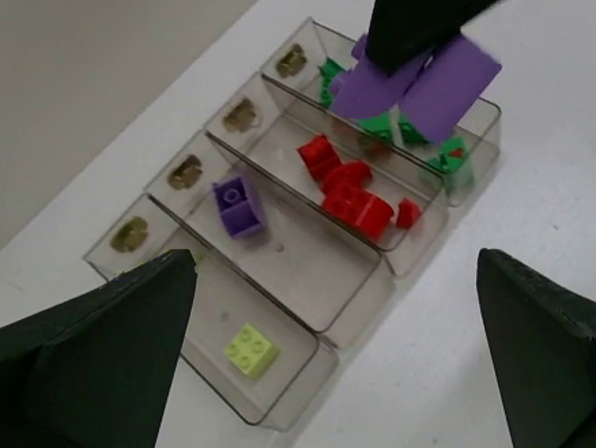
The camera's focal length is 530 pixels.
Question: If I tell you to grab whichever is farther right in the image, which do you take, the small red lego at column 355, row 173 or the green lego at column 249, row 350?
Answer: the small red lego

Question: In pixel coordinates with the origin at the top-left and y increasing downward, which has the larger y value: the small red lego at column 355, row 173 or the green lego at column 249, row 350?
Answer: the green lego

